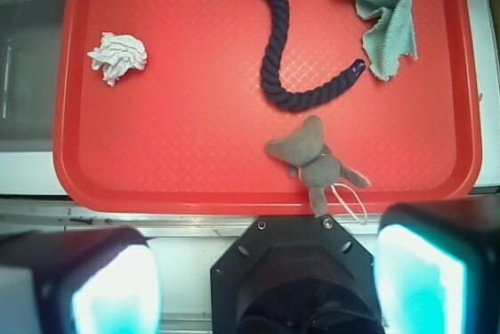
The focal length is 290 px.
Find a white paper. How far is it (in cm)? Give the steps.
Location: (117, 58)
Opposite edges: (102, 70), (136, 38)
Size in pixels = √((136 - 102)² + (70 - 38)²) = 47 px
True size ≈ 4.4 cm
Distance from the camera = focal length × true size / size in pixels = 290 × 4.4 / 47 = 27.1 cm
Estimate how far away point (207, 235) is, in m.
0.273
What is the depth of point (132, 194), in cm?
26.8
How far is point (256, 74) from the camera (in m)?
0.279
